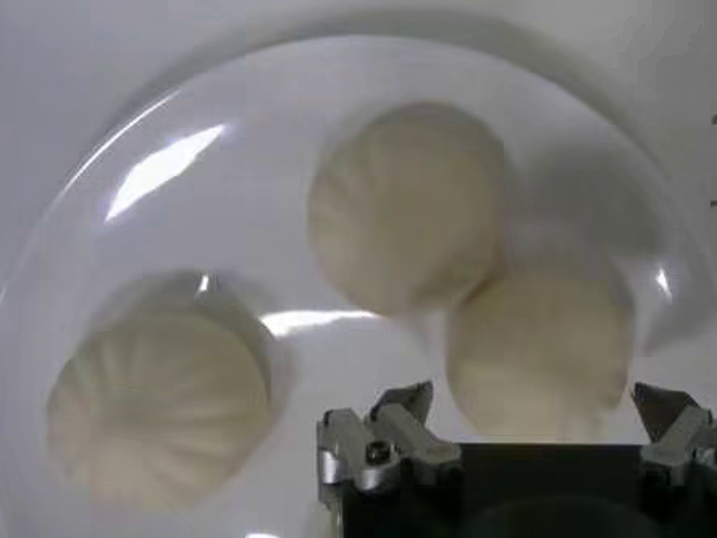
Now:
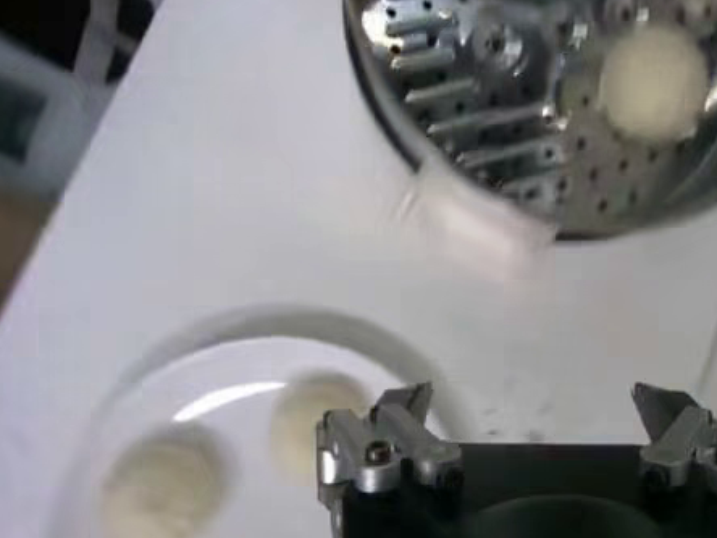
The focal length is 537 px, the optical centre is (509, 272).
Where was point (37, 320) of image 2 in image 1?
out of view
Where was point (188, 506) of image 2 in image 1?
[215, 407]
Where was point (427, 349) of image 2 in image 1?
[564, 31]
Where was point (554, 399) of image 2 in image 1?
out of view
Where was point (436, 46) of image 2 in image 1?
out of view
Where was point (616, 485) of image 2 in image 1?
on the gripper
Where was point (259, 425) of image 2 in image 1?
[304, 247]
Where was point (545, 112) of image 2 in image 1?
out of view
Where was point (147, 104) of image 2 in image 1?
out of view
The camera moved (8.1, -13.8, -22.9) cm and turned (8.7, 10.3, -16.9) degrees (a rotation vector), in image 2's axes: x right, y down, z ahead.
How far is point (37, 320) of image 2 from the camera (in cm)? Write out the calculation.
Same point in image 1: out of view, so can't triangulate
Depth by eye ≈ 41.7 cm
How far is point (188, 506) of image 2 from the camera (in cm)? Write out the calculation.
Same point in image 1: (215, 407)
Lens distortion: small
Corrected for the turn = (215, 407) rotated by (-8.7, -10.3, 16.9) degrees = (12, 396)
Parallax in x = 12 − 188 = -176 px
Pixels from centre = 12 − 509 = -497 px
Depth = (focal length × move right − pixels from centre × move ahead) / parallax = (537 × 8.1 − (-497) × (-22.9)) / (-176) = (4349.7 − 11381.3) / (-176) = -7031.6 / (-176) = 40.0 cm
